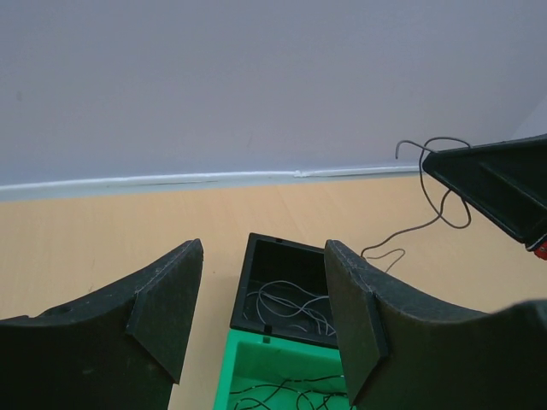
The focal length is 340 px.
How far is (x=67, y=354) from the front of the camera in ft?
0.176

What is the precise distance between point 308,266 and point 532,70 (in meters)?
0.643

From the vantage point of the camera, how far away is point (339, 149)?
0.639 meters

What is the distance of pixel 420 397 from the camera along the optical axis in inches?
2.31

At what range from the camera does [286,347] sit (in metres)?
0.294

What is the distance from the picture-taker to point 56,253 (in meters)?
0.398

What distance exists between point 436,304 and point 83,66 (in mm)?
451

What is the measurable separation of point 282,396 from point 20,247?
346 mm

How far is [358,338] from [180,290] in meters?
0.060

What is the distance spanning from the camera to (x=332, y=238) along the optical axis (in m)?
0.523

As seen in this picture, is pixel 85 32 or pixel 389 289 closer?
pixel 389 289

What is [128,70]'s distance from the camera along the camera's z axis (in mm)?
410

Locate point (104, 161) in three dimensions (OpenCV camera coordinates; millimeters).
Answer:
(-251, -72, 488)

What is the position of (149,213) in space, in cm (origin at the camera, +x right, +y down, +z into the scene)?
(-18.0, 0.5, 47.7)

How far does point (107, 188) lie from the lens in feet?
1.639

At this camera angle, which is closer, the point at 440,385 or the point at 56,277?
the point at 440,385

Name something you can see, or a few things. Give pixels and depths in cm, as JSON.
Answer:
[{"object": "green bin", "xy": [273, 376], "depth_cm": 32.8}]

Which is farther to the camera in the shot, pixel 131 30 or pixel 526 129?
pixel 526 129
